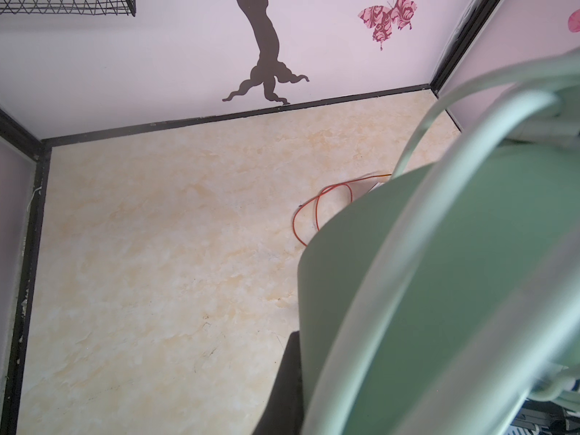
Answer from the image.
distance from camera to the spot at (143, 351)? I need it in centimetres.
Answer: 46.1 cm.
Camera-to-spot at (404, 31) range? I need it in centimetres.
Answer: 65.3 cm.
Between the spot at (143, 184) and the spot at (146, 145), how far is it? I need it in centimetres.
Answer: 10.7 cm.
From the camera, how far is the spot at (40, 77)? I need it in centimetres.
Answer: 51.9 cm.
